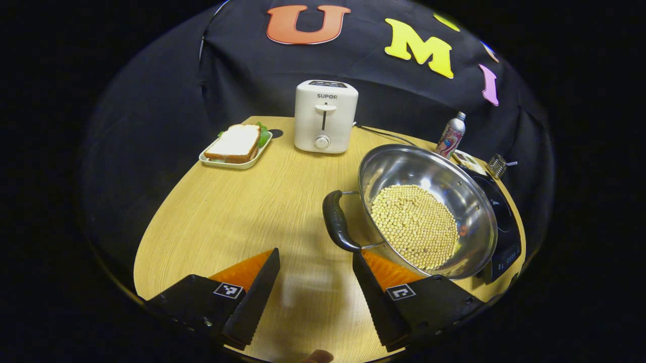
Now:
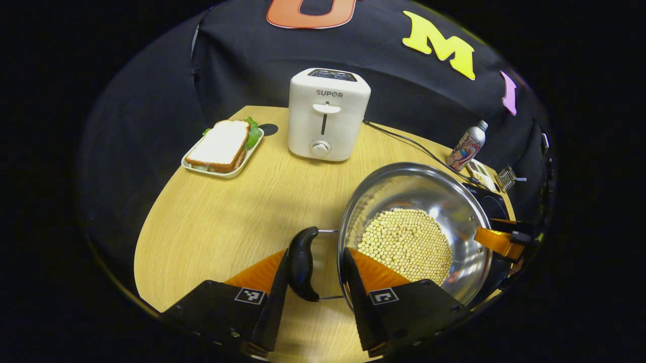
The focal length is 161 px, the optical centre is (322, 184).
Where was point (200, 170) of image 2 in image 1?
[217, 162]
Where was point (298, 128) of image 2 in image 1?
[302, 126]
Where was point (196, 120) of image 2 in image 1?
[204, 129]
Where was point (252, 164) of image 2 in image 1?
[263, 158]
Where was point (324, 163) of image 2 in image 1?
[325, 155]
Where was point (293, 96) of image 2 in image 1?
[298, 100]
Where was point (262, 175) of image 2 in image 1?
[273, 166]
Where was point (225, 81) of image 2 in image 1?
[230, 94]
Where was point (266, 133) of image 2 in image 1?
[274, 135]
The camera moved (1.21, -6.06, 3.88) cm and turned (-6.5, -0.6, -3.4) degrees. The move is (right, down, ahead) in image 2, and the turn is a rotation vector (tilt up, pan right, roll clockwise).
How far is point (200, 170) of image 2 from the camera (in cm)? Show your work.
Match in image 1: (217, 162)
Lens distortion: too large to triangulate
Estimated depth ≈ 21.9 cm
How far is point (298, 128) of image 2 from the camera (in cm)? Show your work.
Match in image 1: (302, 126)
Lens distortion: too large to triangulate
Estimated depth ≈ 23.5 cm
